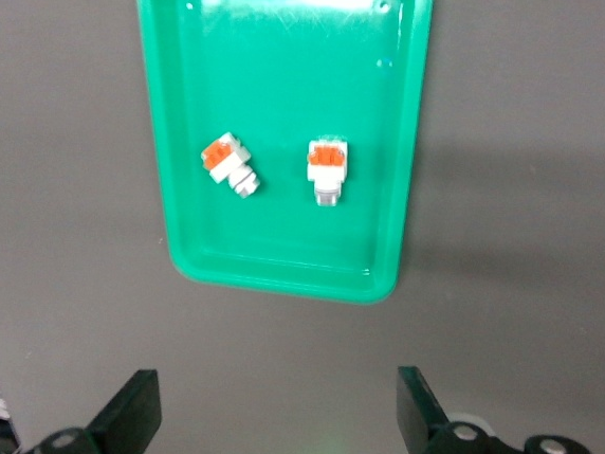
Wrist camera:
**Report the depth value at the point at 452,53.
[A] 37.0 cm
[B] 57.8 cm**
A

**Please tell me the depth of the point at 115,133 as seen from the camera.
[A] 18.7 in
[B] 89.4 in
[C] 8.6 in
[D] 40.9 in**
A

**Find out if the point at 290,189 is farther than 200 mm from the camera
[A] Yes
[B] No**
A

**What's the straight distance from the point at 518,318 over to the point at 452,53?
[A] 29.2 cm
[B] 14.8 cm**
A

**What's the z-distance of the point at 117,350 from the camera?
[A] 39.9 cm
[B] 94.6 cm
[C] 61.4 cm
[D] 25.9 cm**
C

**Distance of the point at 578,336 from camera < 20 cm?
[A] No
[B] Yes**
A

